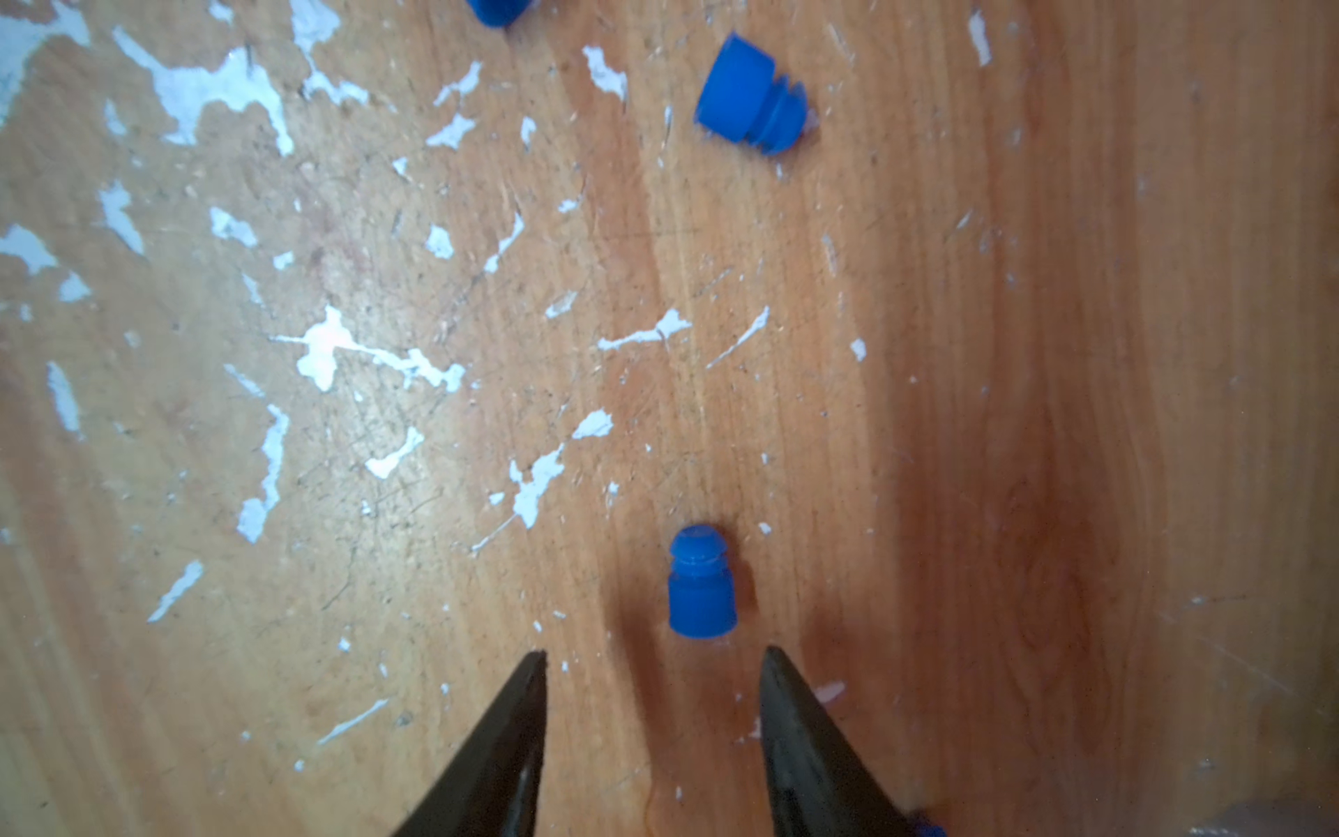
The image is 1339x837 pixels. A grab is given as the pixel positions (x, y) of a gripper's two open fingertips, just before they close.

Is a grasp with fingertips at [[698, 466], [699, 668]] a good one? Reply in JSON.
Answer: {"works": true}

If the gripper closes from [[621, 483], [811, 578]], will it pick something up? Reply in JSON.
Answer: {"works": false, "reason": "slips"}

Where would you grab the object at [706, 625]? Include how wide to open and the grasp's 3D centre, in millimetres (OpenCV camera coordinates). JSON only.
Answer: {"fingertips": [[621, 579], [771, 563]], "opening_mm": 38, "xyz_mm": [11, 38, 118]}

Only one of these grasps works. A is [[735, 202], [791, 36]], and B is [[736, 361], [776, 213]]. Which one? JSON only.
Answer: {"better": "A", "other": "misses"}

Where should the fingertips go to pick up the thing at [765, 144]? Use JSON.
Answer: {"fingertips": [[726, 204], [774, 12]]}

